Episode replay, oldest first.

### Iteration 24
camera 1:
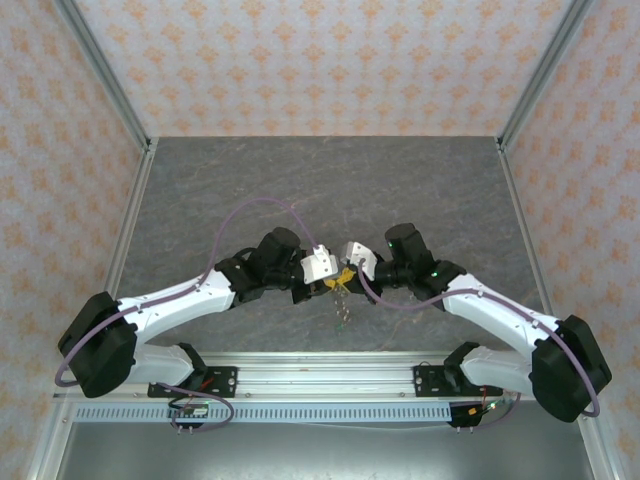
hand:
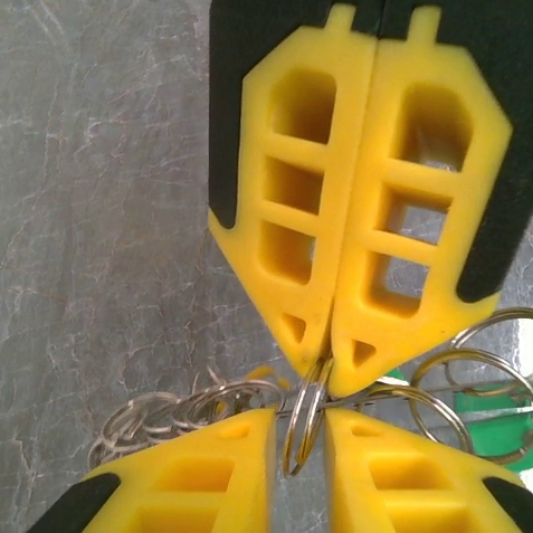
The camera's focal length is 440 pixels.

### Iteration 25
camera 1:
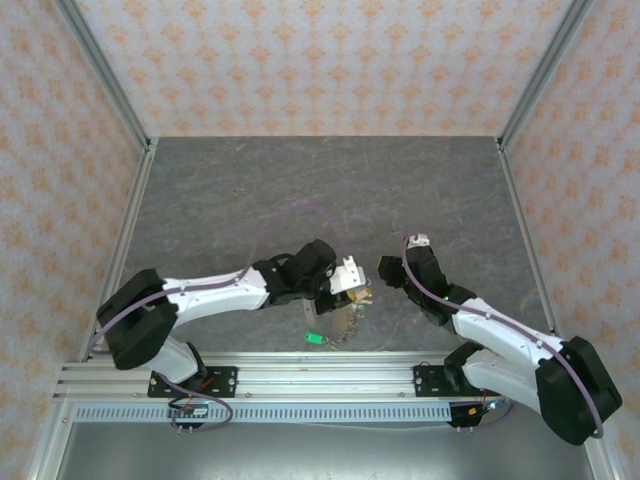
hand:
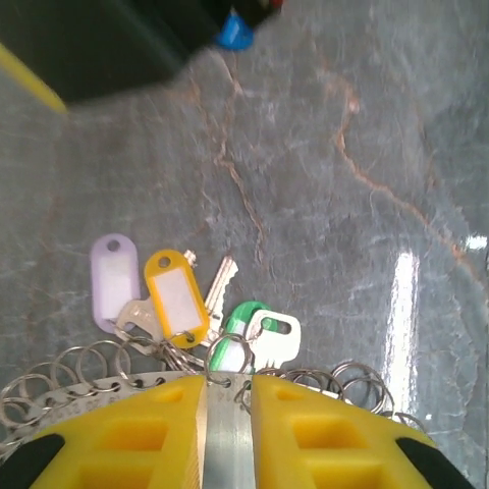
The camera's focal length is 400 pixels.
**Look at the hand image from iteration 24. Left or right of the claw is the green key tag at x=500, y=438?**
right

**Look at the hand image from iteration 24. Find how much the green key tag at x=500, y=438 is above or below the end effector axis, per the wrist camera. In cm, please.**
8.5 down

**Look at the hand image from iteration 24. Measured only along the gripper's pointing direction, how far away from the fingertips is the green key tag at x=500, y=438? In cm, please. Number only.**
7.6

